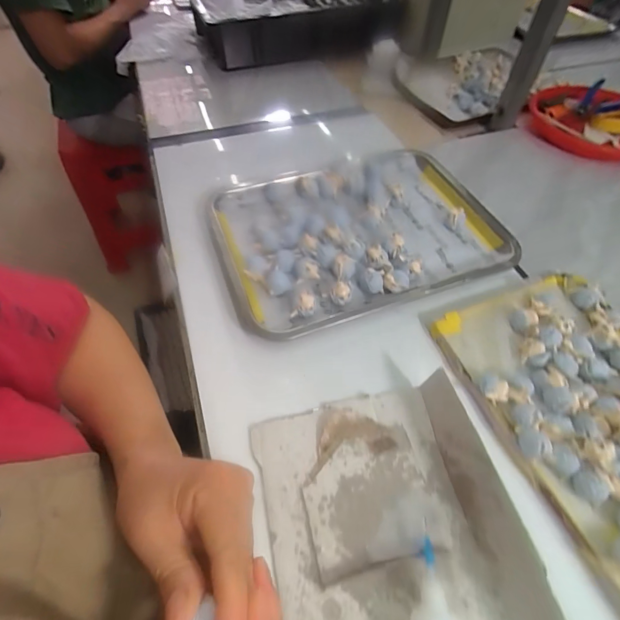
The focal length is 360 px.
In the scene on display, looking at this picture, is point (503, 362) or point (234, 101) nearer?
point (503, 362)

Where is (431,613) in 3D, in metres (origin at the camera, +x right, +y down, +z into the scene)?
(0.079, 0.198, 0.232)

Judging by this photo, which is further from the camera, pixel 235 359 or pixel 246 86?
pixel 246 86

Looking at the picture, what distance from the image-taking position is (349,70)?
2.728 feet

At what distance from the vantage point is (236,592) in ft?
0.549

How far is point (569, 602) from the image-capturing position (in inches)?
10.83

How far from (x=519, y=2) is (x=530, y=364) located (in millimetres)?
1136

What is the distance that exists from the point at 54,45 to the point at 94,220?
877 millimetres

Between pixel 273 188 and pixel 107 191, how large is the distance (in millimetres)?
1379

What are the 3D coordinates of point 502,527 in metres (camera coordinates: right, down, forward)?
(0.139, 0.156, 0.256)

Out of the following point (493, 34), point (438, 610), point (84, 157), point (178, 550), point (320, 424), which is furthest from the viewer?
point (84, 157)

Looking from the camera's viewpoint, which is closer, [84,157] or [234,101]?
[234,101]

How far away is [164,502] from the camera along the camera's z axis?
0.197m

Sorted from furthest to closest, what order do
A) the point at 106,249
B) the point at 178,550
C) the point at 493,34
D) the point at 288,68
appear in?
the point at 106,249 → the point at 493,34 → the point at 288,68 → the point at 178,550

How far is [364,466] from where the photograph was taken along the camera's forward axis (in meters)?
0.305

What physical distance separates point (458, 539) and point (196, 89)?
1.014 meters

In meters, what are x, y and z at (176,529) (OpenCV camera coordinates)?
(-0.071, 0.118, 0.190)

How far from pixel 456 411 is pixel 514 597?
0.127 metres

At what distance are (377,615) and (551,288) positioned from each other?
0.380 metres

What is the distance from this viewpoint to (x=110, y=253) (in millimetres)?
1689

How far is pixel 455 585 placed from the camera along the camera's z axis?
0.259 m

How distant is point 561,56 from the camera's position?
88.5cm

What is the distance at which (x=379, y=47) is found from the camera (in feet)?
2.490
